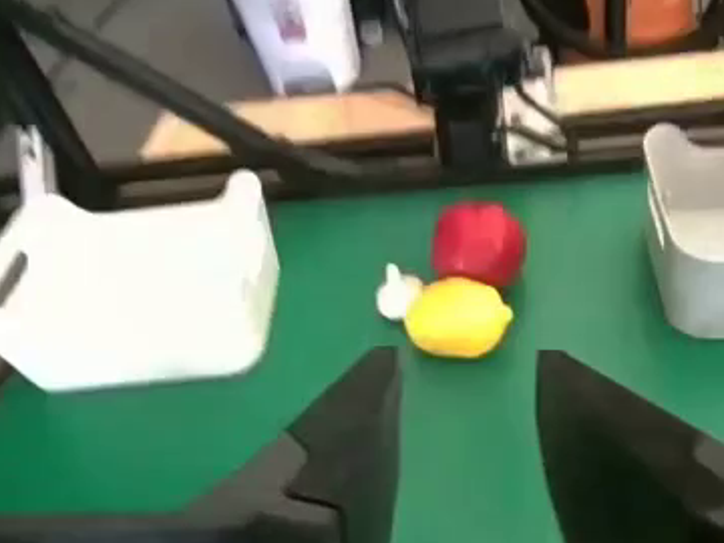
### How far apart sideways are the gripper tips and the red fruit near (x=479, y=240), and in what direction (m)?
0.038 m to the right.

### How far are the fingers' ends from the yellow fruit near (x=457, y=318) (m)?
0.312 m.

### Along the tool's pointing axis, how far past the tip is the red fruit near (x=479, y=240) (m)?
0.325 m.

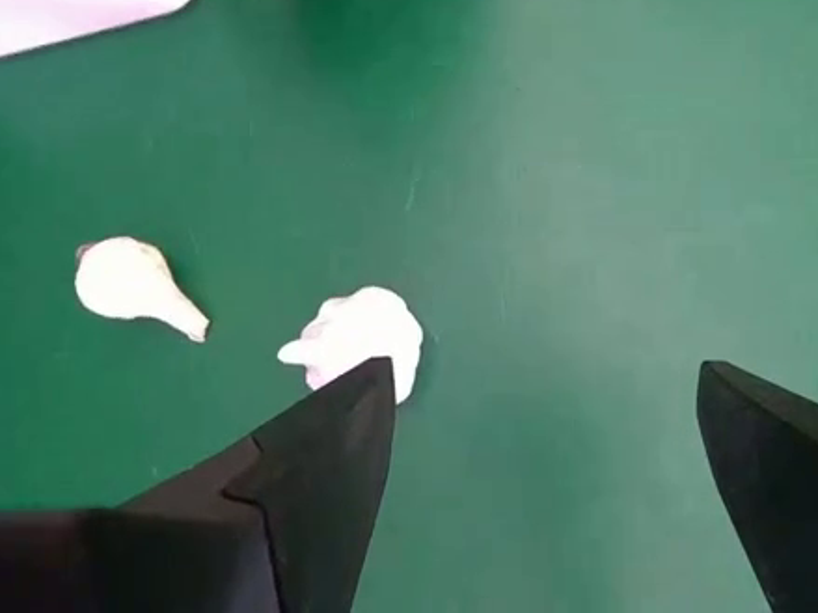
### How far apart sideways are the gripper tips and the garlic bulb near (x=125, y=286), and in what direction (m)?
0.186 m to the left.

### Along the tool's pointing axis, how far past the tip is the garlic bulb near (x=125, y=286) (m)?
0.172 m.

